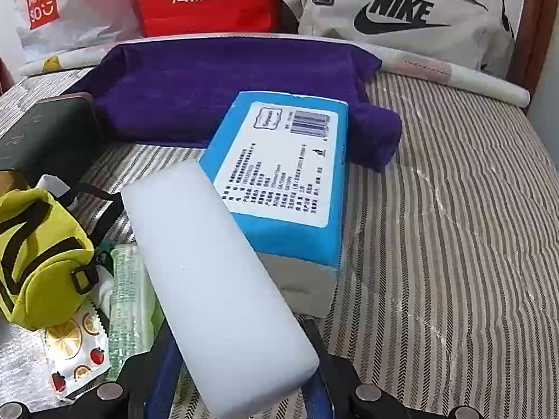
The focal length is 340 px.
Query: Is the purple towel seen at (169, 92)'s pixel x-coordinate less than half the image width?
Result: yes
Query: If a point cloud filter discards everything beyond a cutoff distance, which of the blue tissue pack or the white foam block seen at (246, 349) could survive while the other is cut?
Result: the white foam block
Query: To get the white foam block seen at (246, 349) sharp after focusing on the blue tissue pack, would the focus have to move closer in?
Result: yes
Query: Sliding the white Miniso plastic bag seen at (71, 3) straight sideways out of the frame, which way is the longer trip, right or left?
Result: right
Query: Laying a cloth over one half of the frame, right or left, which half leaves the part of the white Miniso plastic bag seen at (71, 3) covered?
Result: left
